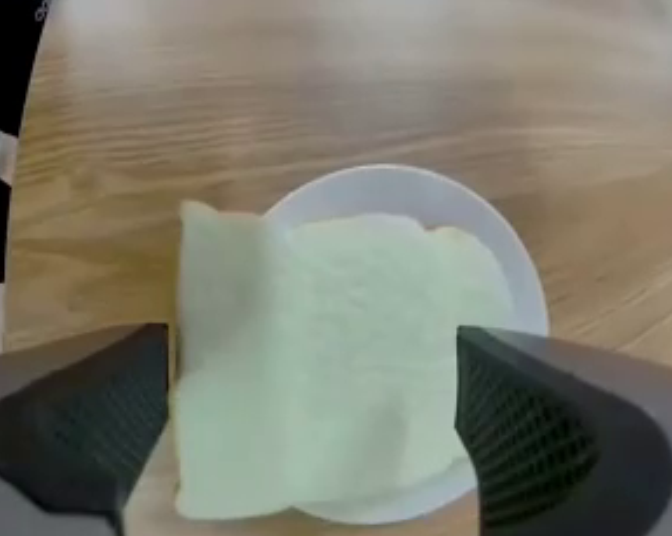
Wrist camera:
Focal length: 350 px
the depth at pixel (485, 125)? Answer: roughly 19.5 cm
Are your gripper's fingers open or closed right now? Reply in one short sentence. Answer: My gripper's fingers are open.
What distance is the plate at pixel (371, 190) from the camera at? Answer: roughly 17.1 cm
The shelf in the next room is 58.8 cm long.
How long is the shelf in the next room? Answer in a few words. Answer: 58.8 cm long
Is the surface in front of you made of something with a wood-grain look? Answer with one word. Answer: Yes
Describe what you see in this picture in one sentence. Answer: Two dark gripper fingers are on either side of pale slices that look like bread, lying on and over the edge of a round white plate on a wooden table.
